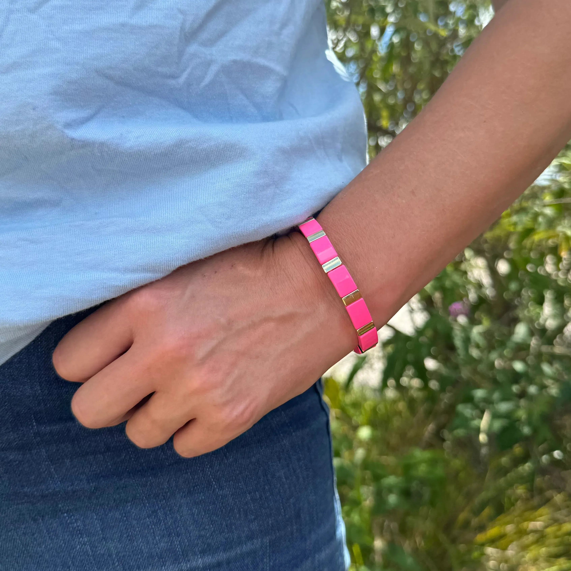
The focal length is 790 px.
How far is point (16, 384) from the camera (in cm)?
31.5
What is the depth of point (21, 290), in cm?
29.3
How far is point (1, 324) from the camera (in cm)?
29.2
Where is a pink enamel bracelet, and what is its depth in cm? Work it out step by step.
Pixel: (341, 284)
Endpoints: (308, 218), (373, 346)
Span in pixels = sqrt((373 - 308)^2 + (346 - 218)^2) = 144 px
True span: about 5.8 cm
Distance = focal length * true span / span in pixels = 790 * 5.8 / 144 = 31.8 cm
